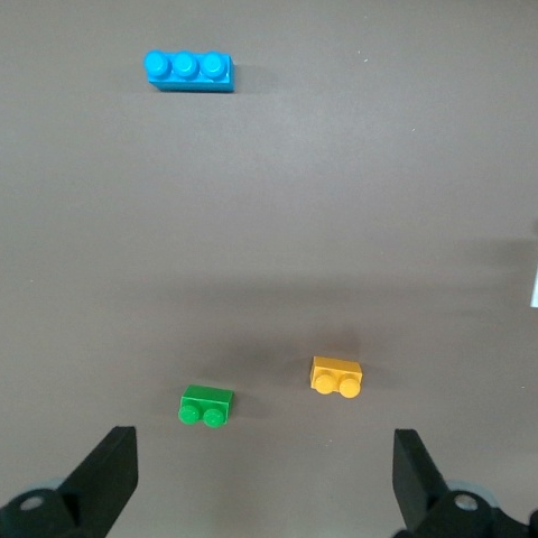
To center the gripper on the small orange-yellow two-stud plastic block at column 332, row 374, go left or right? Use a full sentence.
With the gripper as reference, the small orange-yellow two-stud plastic block at column 332, row 374 sits to the right.
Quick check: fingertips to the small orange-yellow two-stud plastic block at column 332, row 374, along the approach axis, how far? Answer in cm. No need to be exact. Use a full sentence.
The forward offset of the small orange-yellow two-stud plastic block at column 332, row 374 from the gripper's fingertips along the gripper's axis is 39 cm.
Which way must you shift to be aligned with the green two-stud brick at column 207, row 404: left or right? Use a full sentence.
To center on the green two-stud brick at column 207, row 404, the arm must translate left.
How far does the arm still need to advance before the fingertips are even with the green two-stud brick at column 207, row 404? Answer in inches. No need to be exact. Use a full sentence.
In the pointing direction, the distance still to close between the jaws and the green two-stud brick at column 207, row 404 is 15 in.
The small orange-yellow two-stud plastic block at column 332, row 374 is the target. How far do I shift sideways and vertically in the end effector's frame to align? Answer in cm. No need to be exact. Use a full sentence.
The in-plane displacement from the gripper axis to the small orange-yellow two-stud plastic block at column 332, row 374 amounts to 6 cm right and 10 cm down.
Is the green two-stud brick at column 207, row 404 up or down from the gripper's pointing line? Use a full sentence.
To aim directly at the green two-stud brick at column 207, row 404, the end effector must shift, in its own frame, down.
